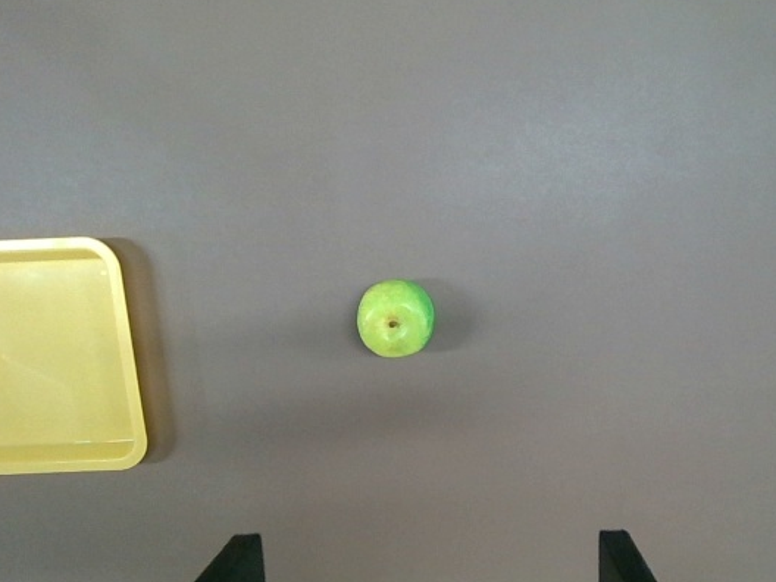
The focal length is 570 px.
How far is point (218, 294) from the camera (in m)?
0.640
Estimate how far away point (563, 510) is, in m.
0.682
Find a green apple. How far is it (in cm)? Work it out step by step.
Pixel: (396, 310)
Edge pixels: (357, 318), (434, 318)
Size in the image = 434 - 357 = 77 px
Real size ≈ 7.8 cm
Depth = focal length * real size / size in the image = 570 * 7.8 / 77 = 57.7 cm
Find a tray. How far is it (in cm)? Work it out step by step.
Pixel: (69, 406)
Edge pixels: (62, 239), (71, 471)
Size in the image = sqrt((71 - 62)^2 + (471 - 239)^2) = 232 px
Real size ≈ 26.6 cm
Depth = focal length * real size / size in the image = 570 * 26.6 / 232 = 65.4 cm
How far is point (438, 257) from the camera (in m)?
0.627
